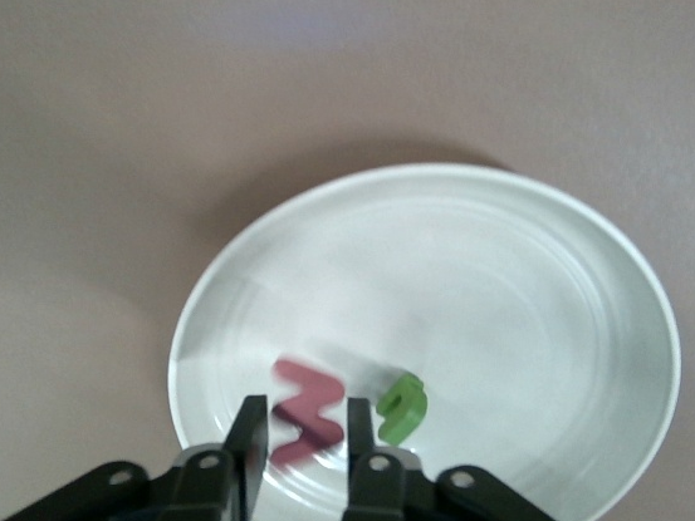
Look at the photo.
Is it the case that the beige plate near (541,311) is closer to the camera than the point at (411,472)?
no
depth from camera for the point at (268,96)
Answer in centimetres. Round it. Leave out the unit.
17
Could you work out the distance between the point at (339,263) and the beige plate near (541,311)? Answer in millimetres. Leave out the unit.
83
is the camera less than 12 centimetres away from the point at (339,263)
no
